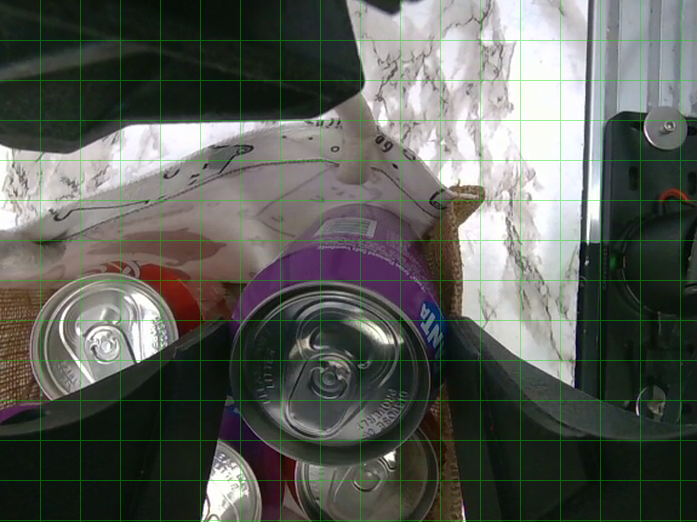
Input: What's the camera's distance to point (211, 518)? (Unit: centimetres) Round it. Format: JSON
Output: {"estimate_cm": 17}
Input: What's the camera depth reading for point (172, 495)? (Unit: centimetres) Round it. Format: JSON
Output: {"estimate_cm": 10}
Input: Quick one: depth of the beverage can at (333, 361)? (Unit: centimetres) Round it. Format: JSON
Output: {"estimate_cm": 12}
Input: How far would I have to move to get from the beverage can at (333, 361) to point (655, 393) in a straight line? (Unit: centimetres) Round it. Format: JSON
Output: {"estimate_cm": 27}
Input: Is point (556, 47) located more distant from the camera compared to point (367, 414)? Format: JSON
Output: {"estimate": true}
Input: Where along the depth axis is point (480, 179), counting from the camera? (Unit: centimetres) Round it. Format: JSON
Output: {"estimate_cm": 31}
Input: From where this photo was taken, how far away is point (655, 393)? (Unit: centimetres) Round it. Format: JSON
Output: {"estimate_cm": 29}
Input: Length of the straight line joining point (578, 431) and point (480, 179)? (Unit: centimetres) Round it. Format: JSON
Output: {"estimate_cm": 26}
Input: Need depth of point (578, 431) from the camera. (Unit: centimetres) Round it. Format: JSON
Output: {"estimate_cm": 6}
